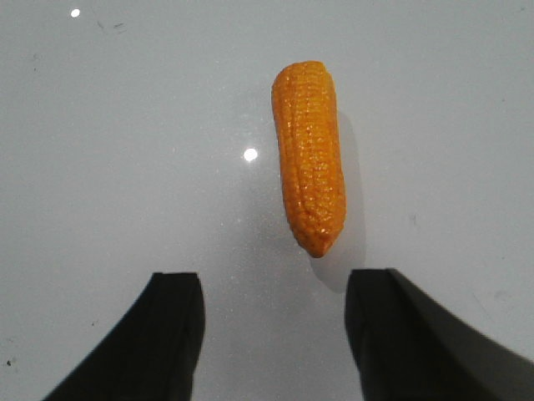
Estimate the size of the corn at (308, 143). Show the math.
Actual size ≈ 13.1 cm
Endpoints: (299, 63), (322, 256)
Size in pixels = √((322 − 299)² + (256 − 63)²) = 194 px
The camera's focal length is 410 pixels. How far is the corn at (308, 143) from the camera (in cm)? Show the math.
Depth = focal length × actual size ÷ size in pixels = 410 × 13.1 ÷ 194 = 27.7 cm
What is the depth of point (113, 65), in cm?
38.2
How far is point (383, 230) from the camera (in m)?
0.264
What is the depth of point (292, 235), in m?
0.276
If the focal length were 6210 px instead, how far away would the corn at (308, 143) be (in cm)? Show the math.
Depth = focal length × actual size ÷ size in pixels = 6210 × 13.1 ÷ 194 = 419.3 cm
